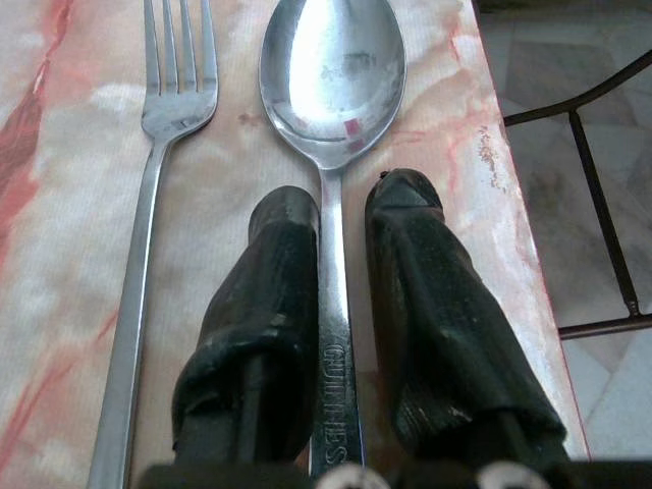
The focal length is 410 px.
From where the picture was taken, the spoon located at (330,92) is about 4.7 inches away.
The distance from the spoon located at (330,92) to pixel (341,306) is 2.6 inches.
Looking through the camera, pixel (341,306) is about 3.7 inches away.
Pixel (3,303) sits 3.9 inches from the camera.
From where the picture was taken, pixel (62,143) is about 4.7 inches away.
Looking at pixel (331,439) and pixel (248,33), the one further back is pixel (248,33).
